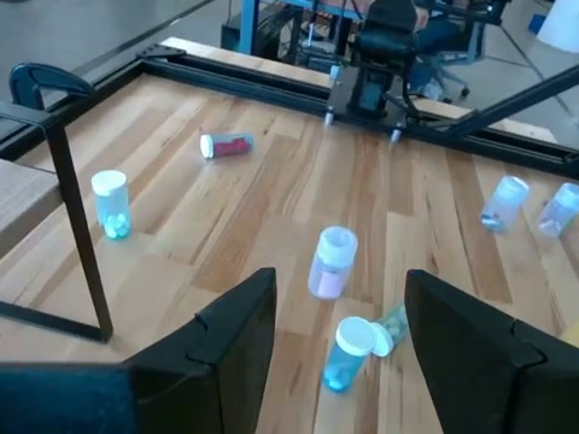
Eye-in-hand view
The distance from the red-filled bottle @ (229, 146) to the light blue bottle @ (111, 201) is 18.8 cm.
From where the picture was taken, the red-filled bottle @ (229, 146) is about 49.7 cm away.
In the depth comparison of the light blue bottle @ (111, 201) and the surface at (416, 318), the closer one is the surface at (416, 318).
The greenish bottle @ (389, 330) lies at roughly 31.5 cm from the camera.
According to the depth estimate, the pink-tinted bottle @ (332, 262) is 31.9 cm from the camera.
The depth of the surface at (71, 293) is 32.5 cm.
